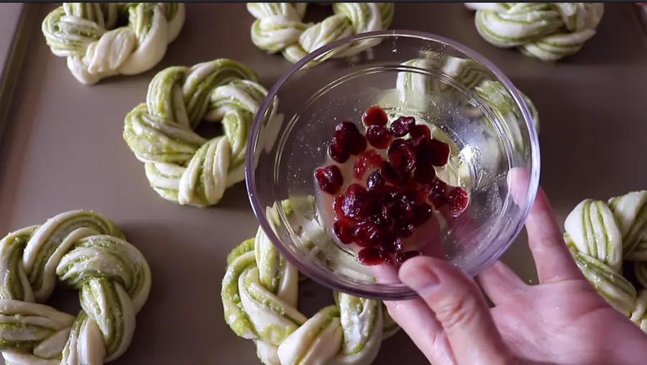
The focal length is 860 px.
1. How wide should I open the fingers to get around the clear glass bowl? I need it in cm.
12.0
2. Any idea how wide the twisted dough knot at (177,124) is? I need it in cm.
7.6
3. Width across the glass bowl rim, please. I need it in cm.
11.7
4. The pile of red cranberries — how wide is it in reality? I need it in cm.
6.5
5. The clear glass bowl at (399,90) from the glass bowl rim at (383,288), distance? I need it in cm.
10.8
